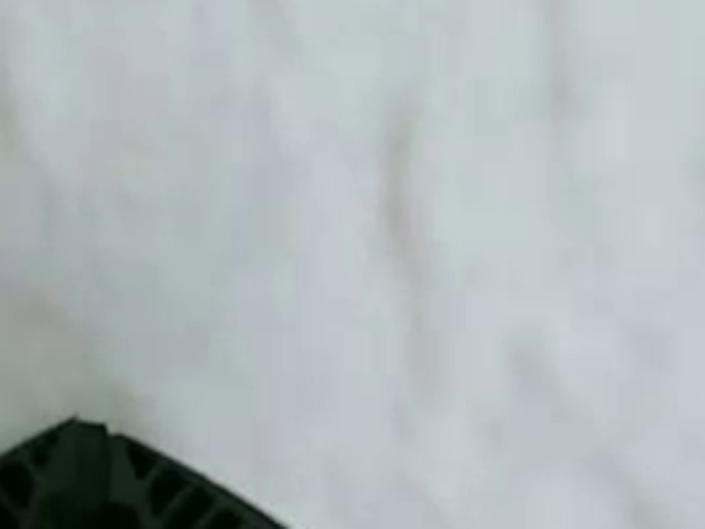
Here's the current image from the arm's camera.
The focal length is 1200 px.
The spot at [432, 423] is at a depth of 0.13 meters.
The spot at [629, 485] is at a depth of 0.13 meters.
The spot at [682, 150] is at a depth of 0.13 meters.
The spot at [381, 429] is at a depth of 0.12 meters.
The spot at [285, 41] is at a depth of 0.12 meters.
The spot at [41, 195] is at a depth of 0.12 meters.
